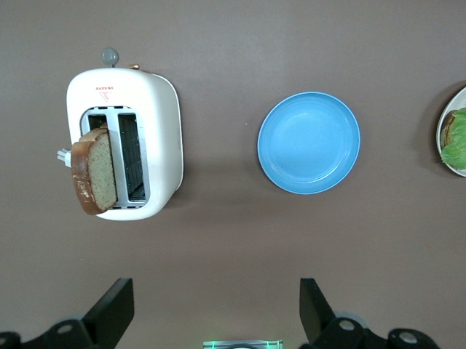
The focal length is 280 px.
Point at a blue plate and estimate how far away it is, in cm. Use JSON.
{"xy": [310, 142], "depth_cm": 56.0}
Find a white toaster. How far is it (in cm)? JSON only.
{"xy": [156, 145], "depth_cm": 40.5}
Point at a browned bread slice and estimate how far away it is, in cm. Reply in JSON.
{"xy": [95, 170], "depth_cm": 35.5}
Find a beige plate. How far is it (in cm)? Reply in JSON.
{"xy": [440, 137], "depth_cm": 55.6}
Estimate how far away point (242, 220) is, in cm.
60.4
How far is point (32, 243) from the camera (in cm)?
61.2
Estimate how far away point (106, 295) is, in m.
0.130
